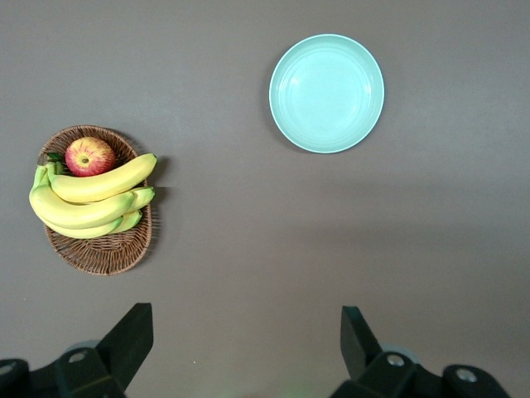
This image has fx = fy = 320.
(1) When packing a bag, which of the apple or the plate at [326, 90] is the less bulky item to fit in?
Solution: the apple
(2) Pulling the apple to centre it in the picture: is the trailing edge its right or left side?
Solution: left
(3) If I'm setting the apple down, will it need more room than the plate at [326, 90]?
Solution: no
